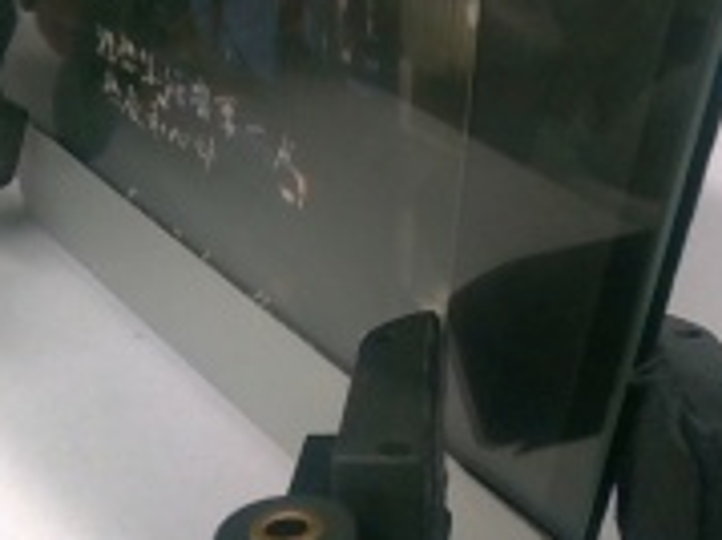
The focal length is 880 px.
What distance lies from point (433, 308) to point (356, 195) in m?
0.015

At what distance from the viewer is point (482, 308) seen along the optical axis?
88mm

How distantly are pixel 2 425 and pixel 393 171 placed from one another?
4.39 inches

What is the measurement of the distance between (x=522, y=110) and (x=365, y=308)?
3.7 cm

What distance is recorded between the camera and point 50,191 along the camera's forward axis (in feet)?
0.651

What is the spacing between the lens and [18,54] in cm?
18.4

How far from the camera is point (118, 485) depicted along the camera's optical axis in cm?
15.5

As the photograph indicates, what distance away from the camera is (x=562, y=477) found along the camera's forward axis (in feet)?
0.284

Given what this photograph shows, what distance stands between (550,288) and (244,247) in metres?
0.063

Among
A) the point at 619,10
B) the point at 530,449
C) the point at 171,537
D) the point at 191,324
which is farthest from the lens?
the point at 191,324

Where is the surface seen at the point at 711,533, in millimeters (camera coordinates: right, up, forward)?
(29, -21, 67)

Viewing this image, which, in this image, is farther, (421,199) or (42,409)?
(42,409)

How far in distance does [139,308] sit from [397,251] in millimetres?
101

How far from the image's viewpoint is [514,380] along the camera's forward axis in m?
0.087

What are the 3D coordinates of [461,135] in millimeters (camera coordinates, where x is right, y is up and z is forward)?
(10, 13, 82)

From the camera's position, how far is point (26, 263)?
202 millimetres

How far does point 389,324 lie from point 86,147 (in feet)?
0.339

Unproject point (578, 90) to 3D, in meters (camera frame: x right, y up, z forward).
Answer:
(0.018, 0.014, 0.070)

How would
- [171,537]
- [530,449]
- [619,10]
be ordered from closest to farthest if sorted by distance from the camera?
[619,10], [530,449], [171,537]

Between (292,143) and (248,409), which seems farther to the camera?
(248,409)

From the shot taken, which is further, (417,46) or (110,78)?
(110,78)

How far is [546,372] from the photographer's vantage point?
0.084 meters

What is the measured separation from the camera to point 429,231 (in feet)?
0.296
